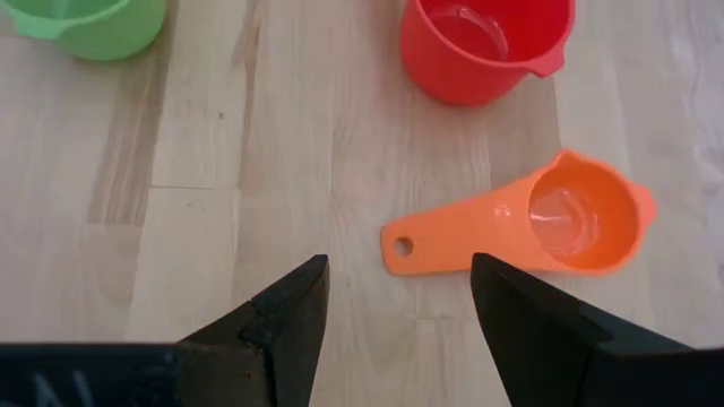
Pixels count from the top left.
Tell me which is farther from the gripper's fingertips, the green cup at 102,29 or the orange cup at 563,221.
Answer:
the green cup
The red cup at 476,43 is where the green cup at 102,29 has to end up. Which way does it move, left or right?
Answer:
right
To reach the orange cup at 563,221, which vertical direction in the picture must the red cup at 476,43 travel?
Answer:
down
